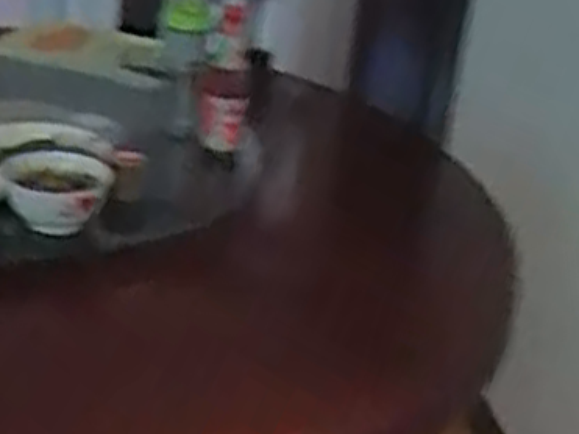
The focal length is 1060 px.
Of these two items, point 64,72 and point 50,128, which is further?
point 64,72

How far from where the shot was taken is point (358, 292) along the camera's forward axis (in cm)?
131.8

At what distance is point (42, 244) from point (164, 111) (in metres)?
0.393

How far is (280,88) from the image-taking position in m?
1.809

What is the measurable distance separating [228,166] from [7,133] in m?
0.308

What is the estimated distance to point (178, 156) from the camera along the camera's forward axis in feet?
4.943

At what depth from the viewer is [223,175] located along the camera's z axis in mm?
1455

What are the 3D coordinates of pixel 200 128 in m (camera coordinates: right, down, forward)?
(-0.122, -0.120, 1.452)

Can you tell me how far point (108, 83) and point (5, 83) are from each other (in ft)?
0.553

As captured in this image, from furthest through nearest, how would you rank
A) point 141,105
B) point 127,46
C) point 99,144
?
point 127,46 > point 141,105 > point 99,144

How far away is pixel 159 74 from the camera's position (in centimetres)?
162.7

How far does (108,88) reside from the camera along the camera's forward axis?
5.398ft

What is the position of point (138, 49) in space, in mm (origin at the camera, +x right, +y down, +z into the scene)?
(-255, -282, 1790)

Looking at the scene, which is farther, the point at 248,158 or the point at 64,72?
the point at 64,72

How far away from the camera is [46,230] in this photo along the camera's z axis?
46.04 inches

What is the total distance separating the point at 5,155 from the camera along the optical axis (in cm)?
122.5

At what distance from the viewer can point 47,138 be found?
1305mm

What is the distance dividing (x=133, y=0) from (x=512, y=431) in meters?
1.111

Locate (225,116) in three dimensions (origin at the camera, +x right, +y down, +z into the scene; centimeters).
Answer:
(-8.4, -13.1, 138.6)

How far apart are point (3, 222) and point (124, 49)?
2.352ft

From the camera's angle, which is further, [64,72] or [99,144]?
[64,72]

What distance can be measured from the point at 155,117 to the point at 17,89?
209mm

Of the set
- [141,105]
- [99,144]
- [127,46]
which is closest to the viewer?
[99,144]
